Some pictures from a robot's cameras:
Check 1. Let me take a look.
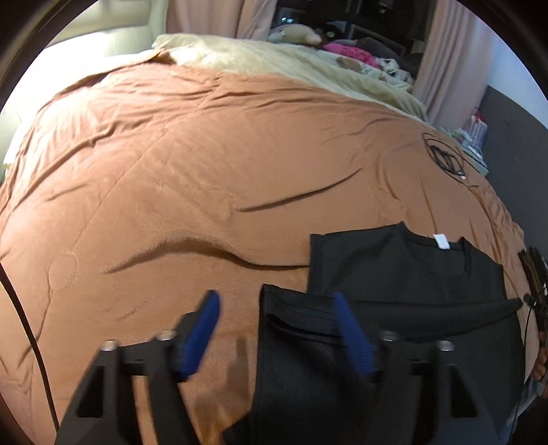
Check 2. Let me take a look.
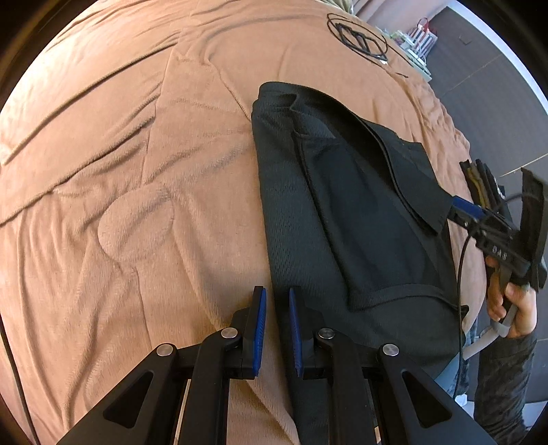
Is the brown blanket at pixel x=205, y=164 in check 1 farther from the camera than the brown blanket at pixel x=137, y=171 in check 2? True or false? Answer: True.
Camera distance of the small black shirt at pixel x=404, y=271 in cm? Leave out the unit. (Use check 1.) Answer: 20.9
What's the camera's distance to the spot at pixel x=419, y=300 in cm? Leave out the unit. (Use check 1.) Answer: 18.6
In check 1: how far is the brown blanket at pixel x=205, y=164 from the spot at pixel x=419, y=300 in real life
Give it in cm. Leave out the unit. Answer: 33.7
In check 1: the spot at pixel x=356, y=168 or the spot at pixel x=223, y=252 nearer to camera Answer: spot at pixel x=223, y=252
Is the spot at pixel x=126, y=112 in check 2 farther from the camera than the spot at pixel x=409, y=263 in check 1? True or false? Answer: False.
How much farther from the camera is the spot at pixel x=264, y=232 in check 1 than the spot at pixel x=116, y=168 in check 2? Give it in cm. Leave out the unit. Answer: 11.5
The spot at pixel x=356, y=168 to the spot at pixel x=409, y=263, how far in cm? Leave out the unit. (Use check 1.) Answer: 20.5
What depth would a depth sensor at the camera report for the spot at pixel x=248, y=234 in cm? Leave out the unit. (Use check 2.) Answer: 13.5
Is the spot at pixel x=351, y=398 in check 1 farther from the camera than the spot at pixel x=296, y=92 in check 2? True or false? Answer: False.
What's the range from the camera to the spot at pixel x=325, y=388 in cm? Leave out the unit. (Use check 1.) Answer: 12.5
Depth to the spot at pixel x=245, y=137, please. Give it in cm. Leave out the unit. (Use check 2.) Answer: 15.3
